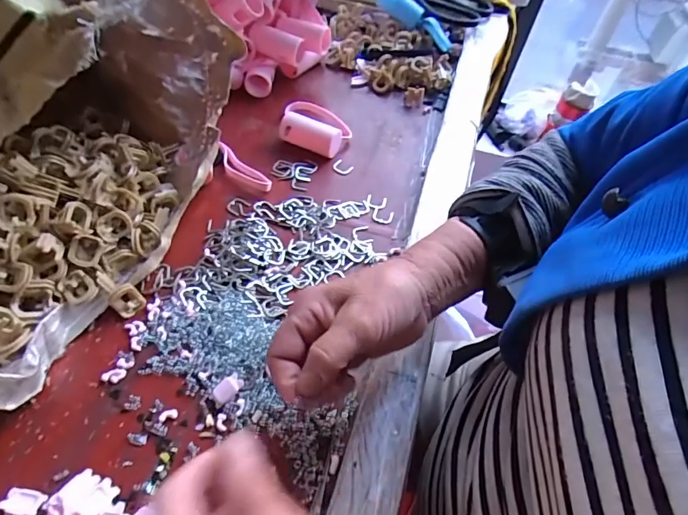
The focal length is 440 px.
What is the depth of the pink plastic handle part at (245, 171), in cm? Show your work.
Edge pixels: (218, 146), (271, 188)
Physical size: about 6.9 cm
Apparent size = sqrt((271 - 218)^2 + (188 - 146)^2) = 68 px
Depth = focal length * physical size / apparent size = 440 * 6.9 / 68 = 44.6 cm
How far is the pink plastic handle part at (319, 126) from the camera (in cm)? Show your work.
Edge pixels: (284, 111), (351, 138)
Physical size: about 8.1 cm
Apparent size = sqrt((351 - 284)^2 + (138 - 111)^2) = 72 px
Depth = focal length * physical size / apparent size = 440 * 8.1 / 72 = 49.5 cm
